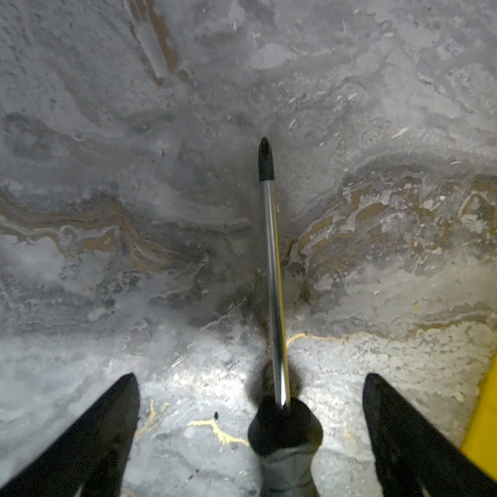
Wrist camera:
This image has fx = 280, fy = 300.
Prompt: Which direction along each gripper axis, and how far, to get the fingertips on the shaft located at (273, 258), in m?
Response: 0.009 to the right, 0.031 up, 0.035 forward

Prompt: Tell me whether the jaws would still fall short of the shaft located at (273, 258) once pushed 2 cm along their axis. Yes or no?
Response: yes

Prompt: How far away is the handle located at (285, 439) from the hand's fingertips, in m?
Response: 0.023

